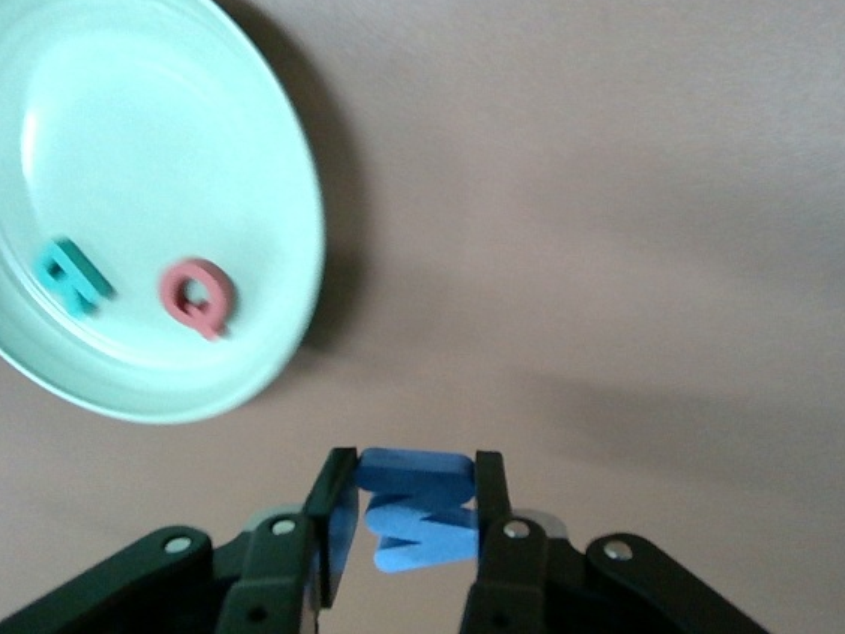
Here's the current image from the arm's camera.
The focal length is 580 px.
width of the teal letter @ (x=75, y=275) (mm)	35
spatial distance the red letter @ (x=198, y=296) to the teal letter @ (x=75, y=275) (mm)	60
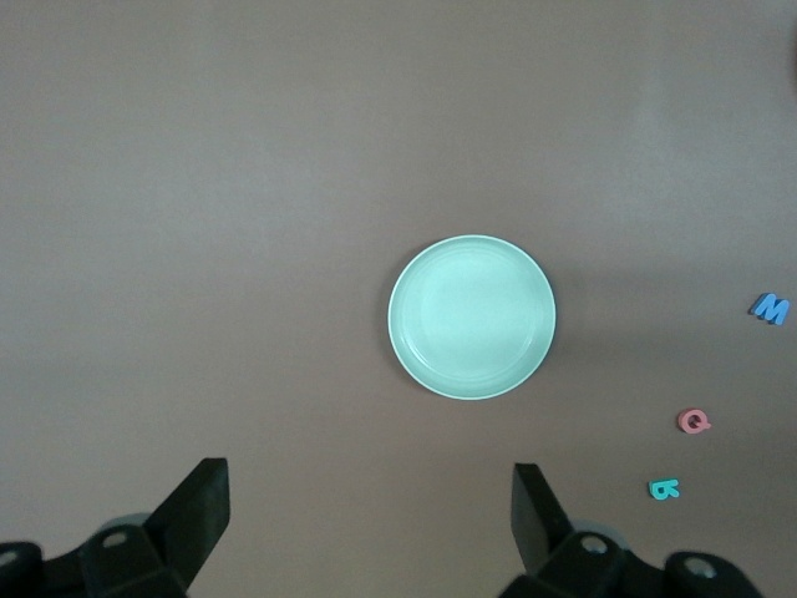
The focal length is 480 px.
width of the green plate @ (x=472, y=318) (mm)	200
